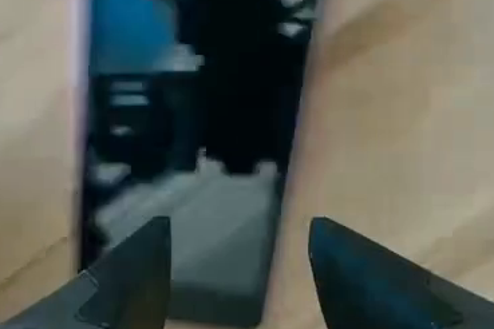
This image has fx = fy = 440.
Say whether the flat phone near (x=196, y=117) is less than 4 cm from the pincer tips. no
